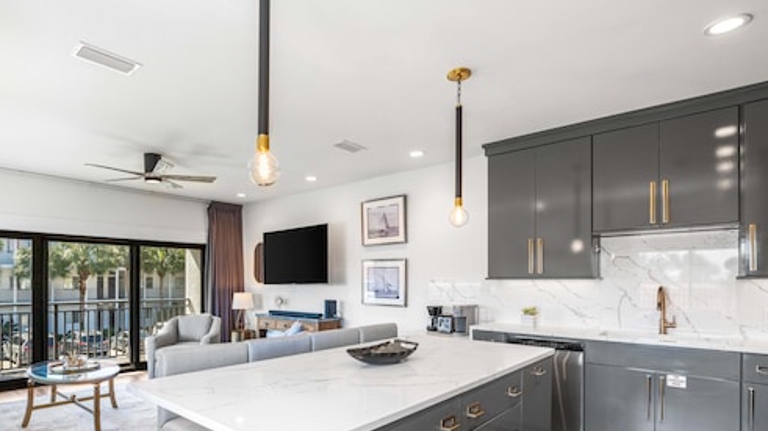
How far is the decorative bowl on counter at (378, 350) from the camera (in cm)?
226.4
